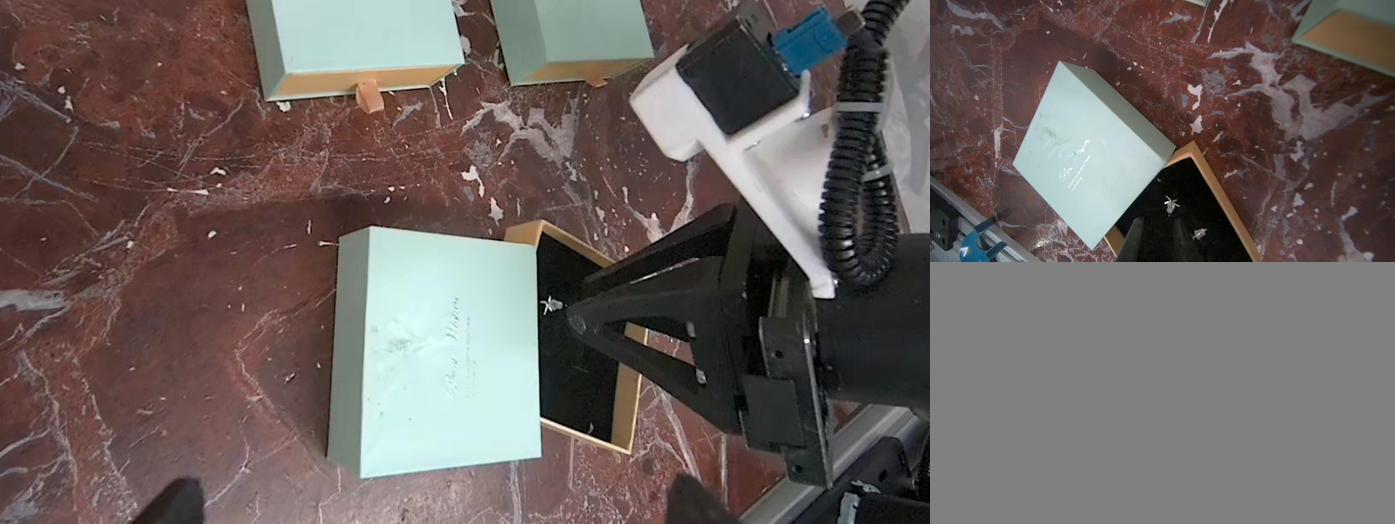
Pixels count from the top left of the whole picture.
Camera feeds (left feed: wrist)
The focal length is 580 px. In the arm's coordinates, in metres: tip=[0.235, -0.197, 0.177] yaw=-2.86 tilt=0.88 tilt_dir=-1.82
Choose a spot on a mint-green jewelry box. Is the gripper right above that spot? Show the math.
Mint-green jewelry box: pixel (432, 349)
Going straight down, the gripper lands at: (218, 415)
Error right in the image ≈ 0.079 m
Error up in the image ≈ 0.024 m
Image right, in the arm's axes = (cos(yaw), sin(yaw)) = (cos(-2.86), sin(-2.86)) = (-0.961, -0.278)
Image up, in the arm's axes = (-sin(yaw), cos(yaw)) = (0.278, -0.961)
Move = error right · image right + error up · image up = 0.079 · (-0.961, -0.278) + 0.024 · (0.278, -0.961) = (-0.069, -0.045) m
Goal = tip + move = (0.235, -0.197) + (-0.069, -0.045) = (0.166, -0.242) m
Distance to move = √((-0.069)² + (-0.045)²) = 0.082 m
Lined up (within 0.02 m)? 0.082 ≥ 0.02, so no
